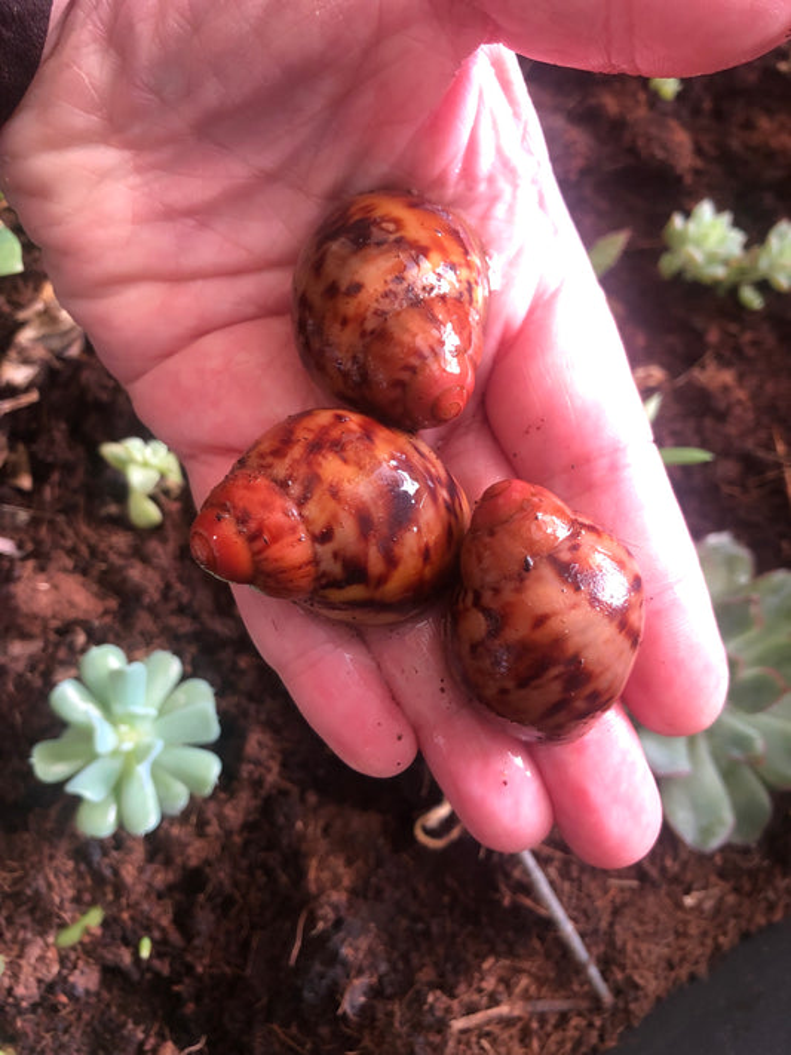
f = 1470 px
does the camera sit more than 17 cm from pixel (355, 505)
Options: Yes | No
Yes
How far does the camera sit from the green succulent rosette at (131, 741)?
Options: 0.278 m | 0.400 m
0.278 m
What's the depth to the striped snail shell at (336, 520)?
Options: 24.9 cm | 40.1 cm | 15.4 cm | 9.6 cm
24.9 cm
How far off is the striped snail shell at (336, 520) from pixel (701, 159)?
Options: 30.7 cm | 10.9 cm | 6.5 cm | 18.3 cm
18.3 cm
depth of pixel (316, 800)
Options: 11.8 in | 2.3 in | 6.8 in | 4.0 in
11.8 in
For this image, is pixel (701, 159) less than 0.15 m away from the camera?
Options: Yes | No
No
